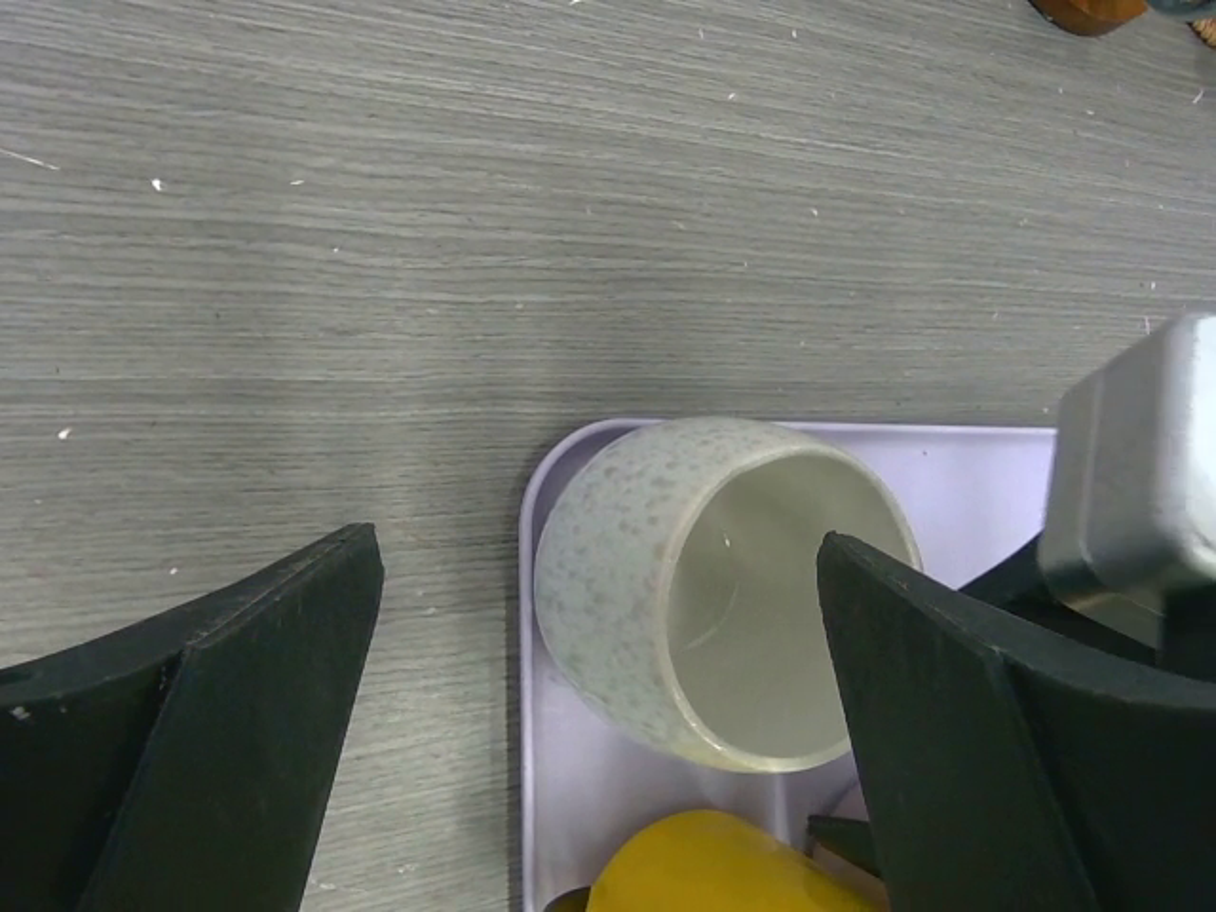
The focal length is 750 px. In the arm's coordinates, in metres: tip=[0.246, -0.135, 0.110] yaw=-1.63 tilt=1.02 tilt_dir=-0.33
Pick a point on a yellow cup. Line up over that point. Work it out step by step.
Yellow cup: pixel (703, 859)
Going straight down, the gripper lands at: (481, 534)
Gap right in the picture ≈ 0.061 m
Gap up in the picture ≈ -0.098 m
Picture right, in the arm's axes = (cos(yaw), sin(yaw)) = (cos(-1.63), sin(-1.63)) = (-0.059, -0.998)
Picture up, in the arm's axes = (-sin(yaw), cos(yaw)) = (0.998, -0.059)
Move = gap right * picture right + gap up * picture up = 0.061 * (-0.059, -0.998) + (-0.098) * (0.998, -0.059) = (-0.101, -0.055) m
Target = tip + move = (0.246, -0.135) + (-0.101, -0.055) = (0.145, -0.190) m
Length of the move = sqrt((-0.101)^2 + (-0.055)^2) = 0.115 m
Lined up before the move (within 0.02 m)? 0.115 >= 0.02, so no
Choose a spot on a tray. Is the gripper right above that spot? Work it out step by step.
Tray: pixel (969, 485)
Going straight down, the gripper lands at: (481, 534)
Gap right in the picture ≈ 0.209 m
Gap up in the picture ≈ 0.020 m
Picture right, in the arm's axes = (cos(yaw), sin(yaw)) = (cos(-1.63), sin(-1.63)) = (-0.059, -0.998)
Picture up, in the arm's axes = (-sin(yaw), cos(yaw)) = (0.998, -0.059)
Move = gap right * picture right + gap up * picture up = 0.209 * (-0.059, -0.998) + 0.020 * (0.998, -0.059) = (0.008, -0.210) m
Target = tip + move = (0.246, -0.135) + (0.008, -0.210) = (0.254, -0.345) m
Length of the move = sqrt(0.008^2 + (-0.210)^2) = 0.210 m
Lined up (within 0.02 m)? 0.210 >= 0.02, so no
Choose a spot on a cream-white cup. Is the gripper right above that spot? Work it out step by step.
Cream-white cup: pixel (715, 489)
Going straight down, the gripper lands at: (481, 534)
Gap right in the picture ≈ 0.030 m
Gap up in the picture ≈ 0.012 m
Picture right, in the arm's axes = (cos(yaw), sin(yaw)) = (cos(-1.63), sin(-1.63)) = (-0.059, -0.998)
Picture up, in the arm's axes = (-sin(yaw), cos(yaw)) = (0.998, -0.059)
Move = gap right * picture right + gap up * picture up = 0.030 * (-0.059, -0.998) + 0.012 * (0.998, -0.059) = (0.010, -0.031) m
Target = tip + move = (0.246, -0.135) + (0.010, -0.031) = (0.256, -0.166) m
Length of the move = sqrt(0.010^2 + (-0.031)^2) = 0.033 m
Lined up (within 0.02 m)? 0.033 >= 0.02, so no
